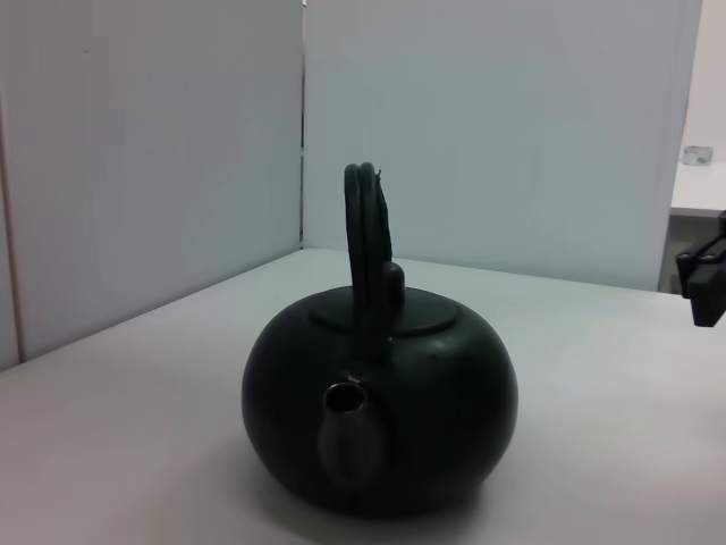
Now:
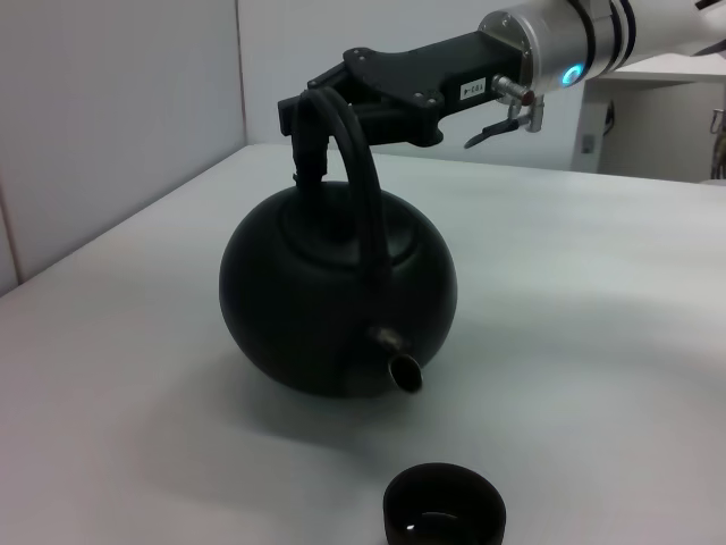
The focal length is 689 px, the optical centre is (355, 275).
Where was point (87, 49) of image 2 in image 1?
[132, 127]
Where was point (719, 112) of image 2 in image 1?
out of view
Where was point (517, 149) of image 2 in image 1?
[593, 265]
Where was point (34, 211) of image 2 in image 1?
[48, 287]
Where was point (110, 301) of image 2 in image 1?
[109, 389]
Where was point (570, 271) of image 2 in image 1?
[657, 396]
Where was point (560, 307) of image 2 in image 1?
[646, 436]
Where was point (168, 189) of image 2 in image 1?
[207, 283]
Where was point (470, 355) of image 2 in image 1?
[526, 485]
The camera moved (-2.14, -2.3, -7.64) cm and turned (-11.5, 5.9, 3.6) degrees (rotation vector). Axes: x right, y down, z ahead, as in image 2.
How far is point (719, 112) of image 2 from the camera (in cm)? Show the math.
In image 1: out of view, so can't triangulate
Estimated depth ≈ 185.5 cm
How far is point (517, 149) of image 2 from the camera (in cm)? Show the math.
In image 1: (593, 265)
Lens distortion: small
With the camera's turn undone = (593, 265) rotated by (11.5, -5.9, -3.6) degrees = (515, 114)
Parallax in y = 114 - 149 = -35 px
Pixels from centre = 114 - 275 = -161 px
Depth = (focal length × move down - pixels from centre × move ahead) / parallax = (689 × (-2.3) - (-161) × (-7.64)) / (-35) = (-1584.7 - 1230.04) / (-35) = -2814.74 / (-35) = 80.4 cm
